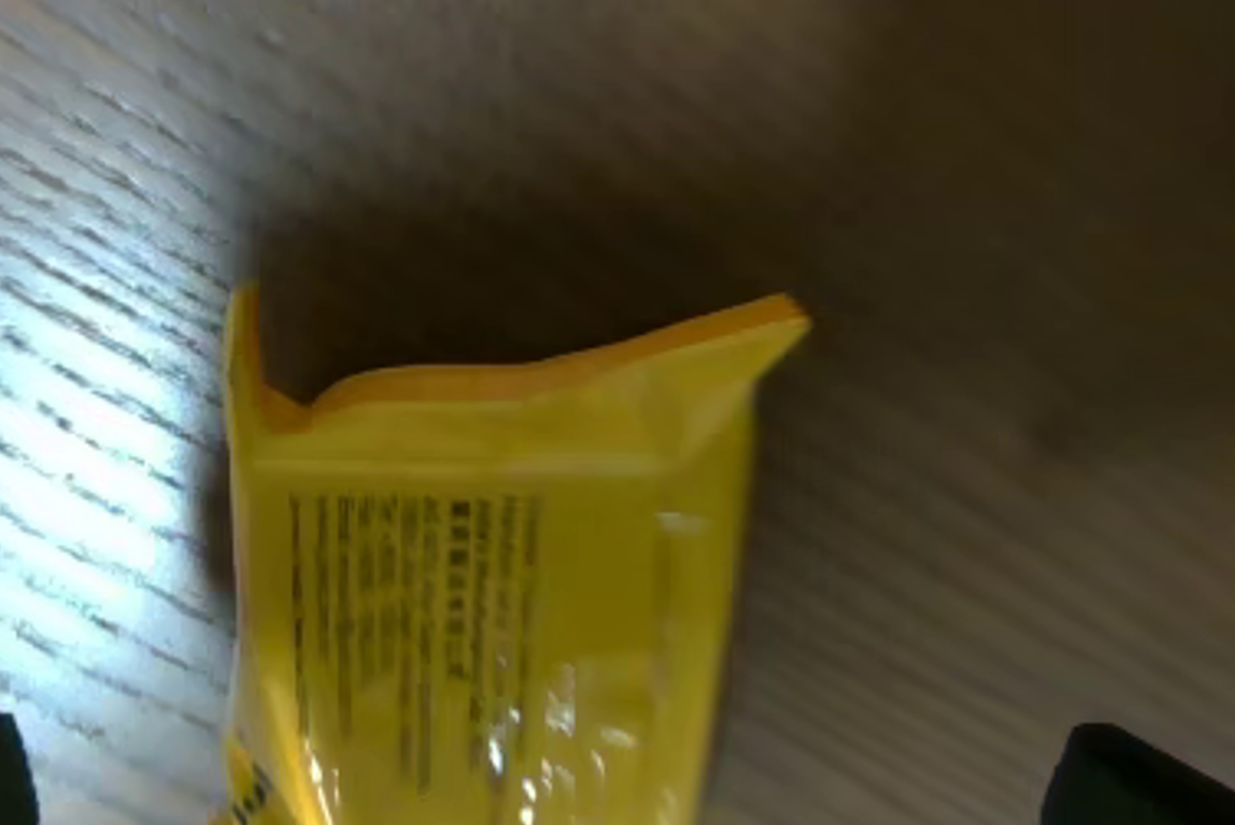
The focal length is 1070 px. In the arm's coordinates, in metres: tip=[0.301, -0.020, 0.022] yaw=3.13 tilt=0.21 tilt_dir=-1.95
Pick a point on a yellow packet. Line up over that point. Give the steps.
Yellow packet: at (491, 507)
Spot straight below the gripper: (514, 729)
Error right in the picture ~ -0.002 m
Error up in the picture ~ 0.023 m
Picture right, in the arm's axes = (cos(yaw), sin(yaw)) = (cos(3.13), sin(3.13)) = (-1.000, 0.012)
Picture up, in the arm's axes = (-sin(yaw), cos(yaw)) = (-0.012, -1.000)
Move = error right * picture right + error up * picture up = -0.002 * (-1.000, 0.012) + 0.023 * (-0.012, -1.000) = (0.002, -0.023) m
Target = tip + move = (0.301, -0.020) + (0.002, -0.023) = (0.303, -0.043) m
Distance to move = sqrt(0.002**2 + (-0.023)**2) = 0.023 m
Lined up before the move (within 0.02 m)? 0.023 >= 0.02, so no
